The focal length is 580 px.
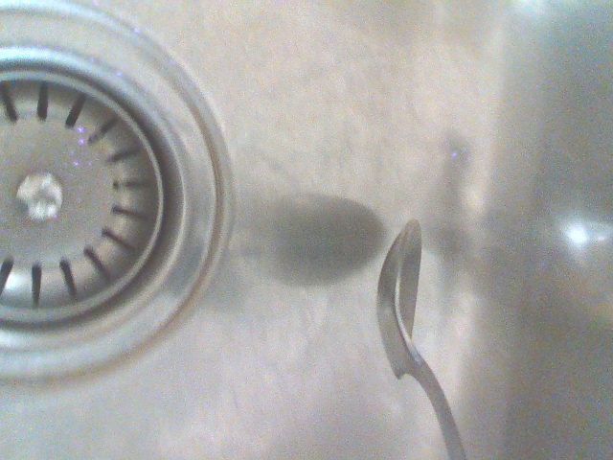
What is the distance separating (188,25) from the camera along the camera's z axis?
0.20m

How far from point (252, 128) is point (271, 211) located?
0.100 feet

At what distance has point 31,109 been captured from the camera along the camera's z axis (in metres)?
0.20

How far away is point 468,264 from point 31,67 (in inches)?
6.89

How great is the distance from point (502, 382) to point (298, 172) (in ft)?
0.38

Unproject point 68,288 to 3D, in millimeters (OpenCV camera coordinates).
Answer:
(-84, 22, 205)

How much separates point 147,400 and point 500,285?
142mm

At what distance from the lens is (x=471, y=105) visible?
0.767 ft

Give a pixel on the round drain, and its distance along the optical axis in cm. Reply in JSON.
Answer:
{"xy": [86, 205], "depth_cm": 20.9}

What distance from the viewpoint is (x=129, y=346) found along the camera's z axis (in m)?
0.20

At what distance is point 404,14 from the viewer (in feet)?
0.73

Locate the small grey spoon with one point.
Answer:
(401, 306)

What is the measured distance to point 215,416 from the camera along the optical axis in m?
0.21

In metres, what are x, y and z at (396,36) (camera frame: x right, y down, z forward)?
(0.034, -0.072, 0.222)

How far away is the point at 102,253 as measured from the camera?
0.21 m

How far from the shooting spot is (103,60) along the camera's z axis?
0.627ft
